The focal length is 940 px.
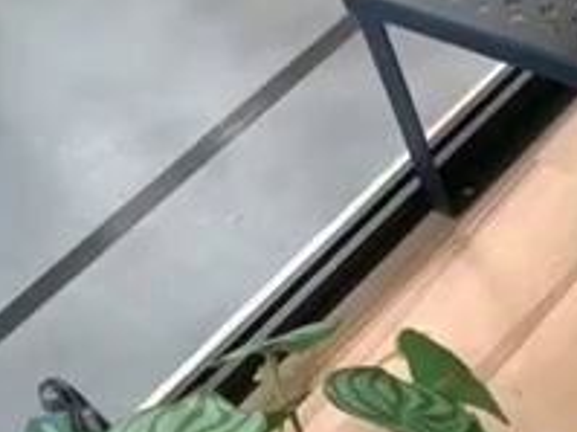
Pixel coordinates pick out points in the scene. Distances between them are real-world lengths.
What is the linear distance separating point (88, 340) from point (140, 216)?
0.323 meters

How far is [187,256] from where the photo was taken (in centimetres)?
190.4

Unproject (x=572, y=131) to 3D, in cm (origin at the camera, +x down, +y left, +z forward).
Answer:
(-4.6, -15.2, 49.4)

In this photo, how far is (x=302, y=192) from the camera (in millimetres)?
1914

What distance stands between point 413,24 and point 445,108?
0.147 m

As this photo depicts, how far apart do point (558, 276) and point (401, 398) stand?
14.2 centimetres

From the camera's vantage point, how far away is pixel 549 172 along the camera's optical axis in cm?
48.0

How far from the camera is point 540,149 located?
1.619 ft

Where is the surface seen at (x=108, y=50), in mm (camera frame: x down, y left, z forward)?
(-409, 434, 2590)

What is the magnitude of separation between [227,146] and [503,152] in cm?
164.1

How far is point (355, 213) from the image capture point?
491 millimetres

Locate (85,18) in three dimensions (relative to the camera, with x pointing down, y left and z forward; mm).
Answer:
(-516, 519, 2756)

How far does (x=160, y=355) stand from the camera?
1737mm

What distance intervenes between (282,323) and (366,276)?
0.050m

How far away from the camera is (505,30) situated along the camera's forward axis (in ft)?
1.136

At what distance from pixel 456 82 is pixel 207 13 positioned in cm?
209.0

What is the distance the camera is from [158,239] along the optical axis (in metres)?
1.983

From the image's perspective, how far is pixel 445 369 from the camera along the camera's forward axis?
35.1 cm
